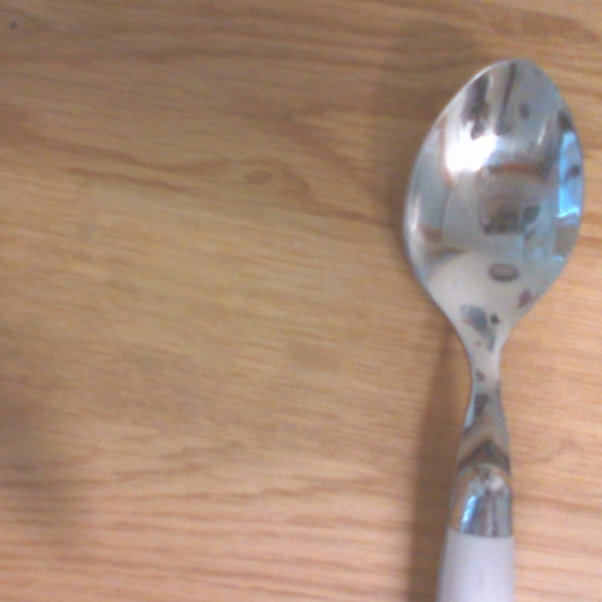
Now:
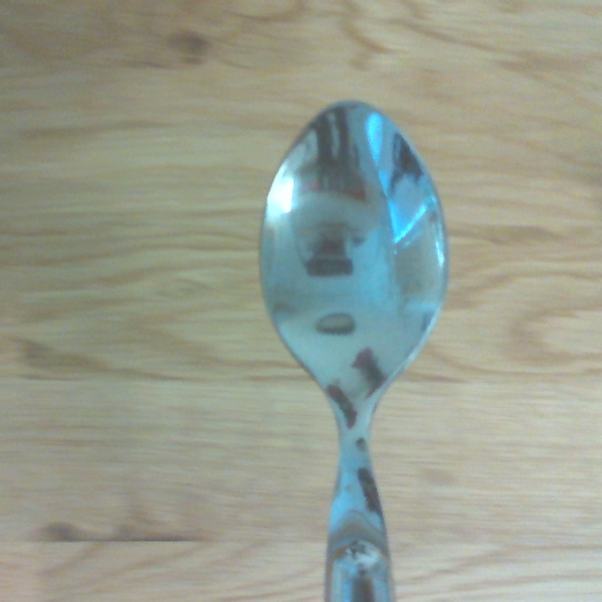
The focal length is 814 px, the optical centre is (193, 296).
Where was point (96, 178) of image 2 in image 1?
out of view
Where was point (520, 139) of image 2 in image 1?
out of view
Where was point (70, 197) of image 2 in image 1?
out of view
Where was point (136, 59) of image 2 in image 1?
out of view
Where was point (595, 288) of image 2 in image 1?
out of view
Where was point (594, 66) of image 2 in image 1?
out of view
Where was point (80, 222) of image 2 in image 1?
out of view
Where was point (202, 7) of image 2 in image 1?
out of view
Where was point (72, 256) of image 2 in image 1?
out of view
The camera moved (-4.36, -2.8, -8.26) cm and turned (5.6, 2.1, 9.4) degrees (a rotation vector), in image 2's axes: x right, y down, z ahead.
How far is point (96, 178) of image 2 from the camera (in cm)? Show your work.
Match in image 1: out of view, so can't triangulate
Depth ≈ 25.6 cm
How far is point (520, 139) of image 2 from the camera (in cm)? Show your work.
Match in image 1: out of view, so can't triangulate
Depth ≈ 25.5 cm
